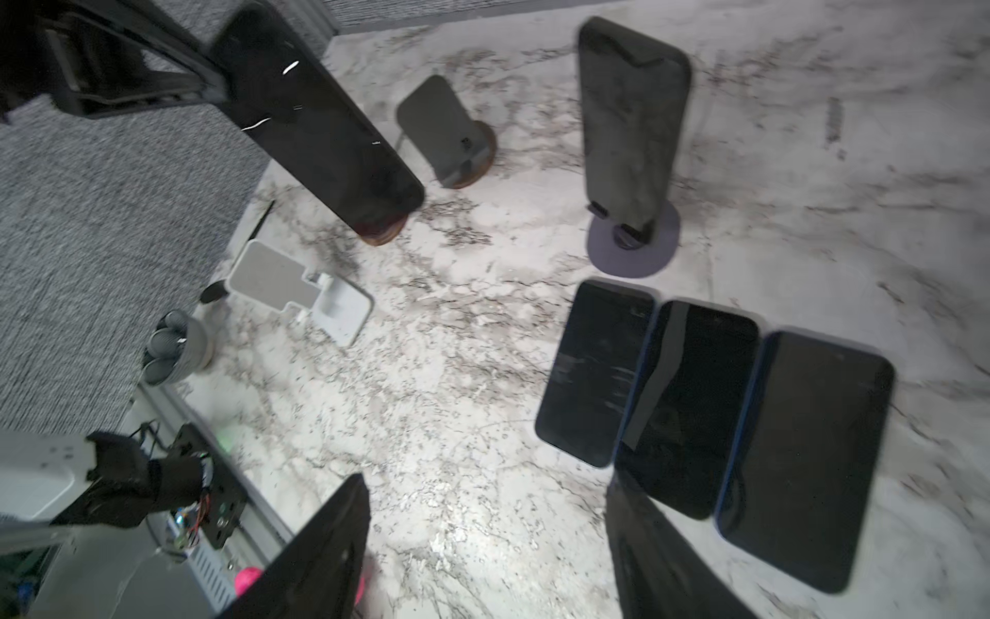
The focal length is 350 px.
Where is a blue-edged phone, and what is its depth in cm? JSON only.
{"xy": [613, 310], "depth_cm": 31.1}
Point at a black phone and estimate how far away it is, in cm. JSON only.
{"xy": [806, 448], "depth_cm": 23.3}
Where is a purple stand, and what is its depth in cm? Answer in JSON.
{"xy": [624, 263], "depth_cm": 32.9}
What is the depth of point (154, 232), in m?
0.629
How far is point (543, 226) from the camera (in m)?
0.378
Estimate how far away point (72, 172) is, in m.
0.531
